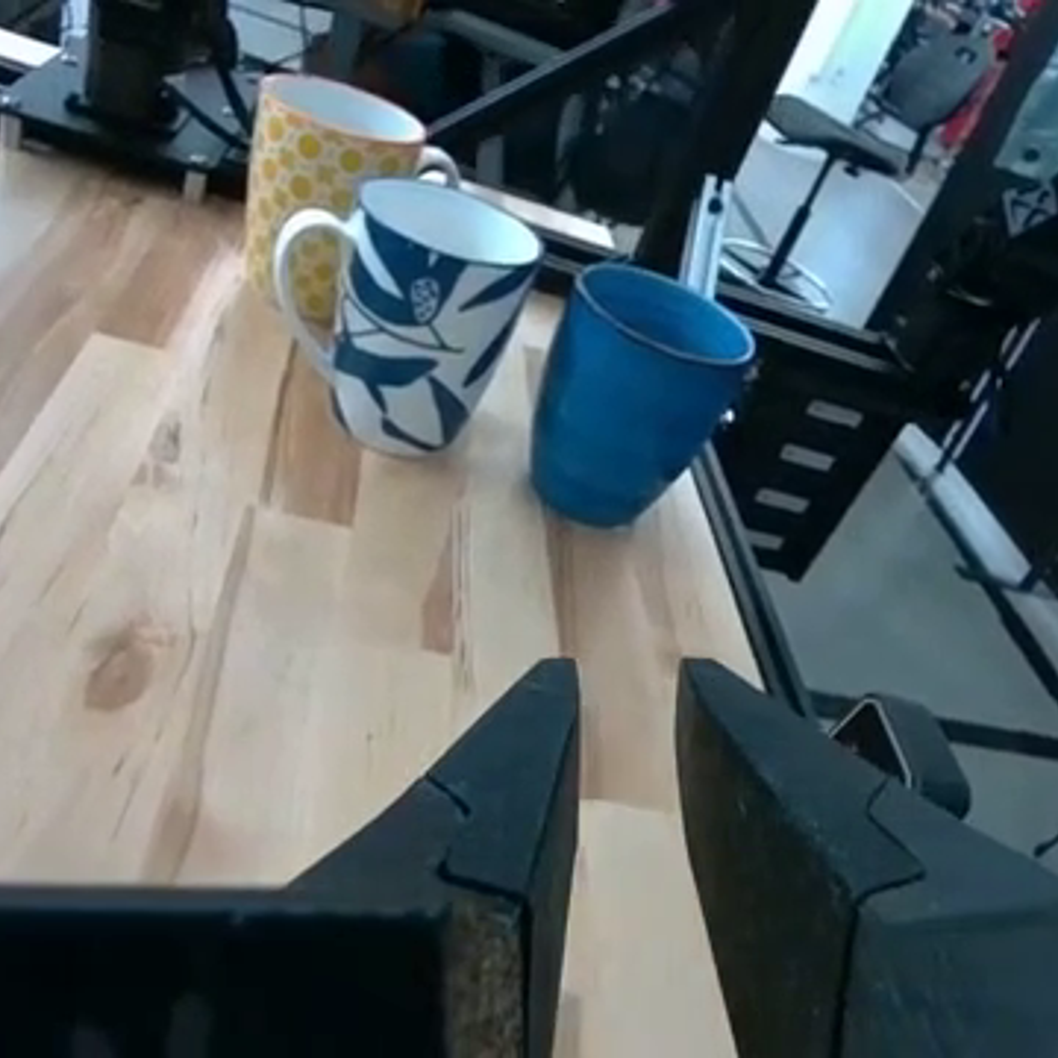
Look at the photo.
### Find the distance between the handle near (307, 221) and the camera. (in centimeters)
about 39.3 cm

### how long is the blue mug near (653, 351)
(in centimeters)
about 12.2 cm

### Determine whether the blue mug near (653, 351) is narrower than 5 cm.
no

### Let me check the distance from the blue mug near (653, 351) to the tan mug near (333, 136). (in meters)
about 0.201 m

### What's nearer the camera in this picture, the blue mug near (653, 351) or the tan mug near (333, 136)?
the blue mug

